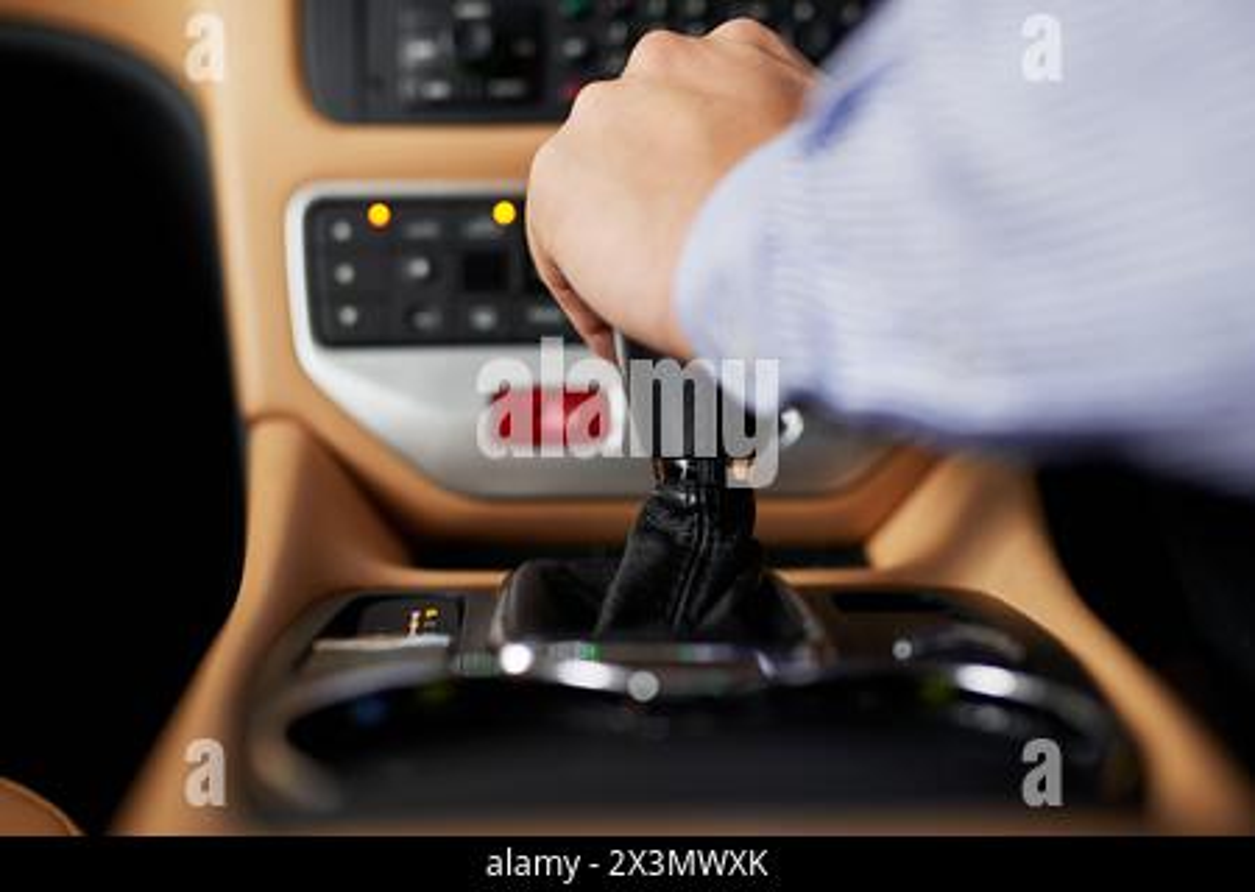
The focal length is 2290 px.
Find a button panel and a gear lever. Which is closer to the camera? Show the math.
Button panel: at (425, 274), depth ≈ 85.9 cm
Gear lever: at (665, 550), depth ≈ 75.3 cm
Comparison: 75.3 < 85.9
Closer: gear lever
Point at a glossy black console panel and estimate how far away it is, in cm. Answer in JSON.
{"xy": [676, 717], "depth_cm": 68.7}
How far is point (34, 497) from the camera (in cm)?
90.5
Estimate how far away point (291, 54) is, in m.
0.861
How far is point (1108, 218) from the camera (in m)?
0.531
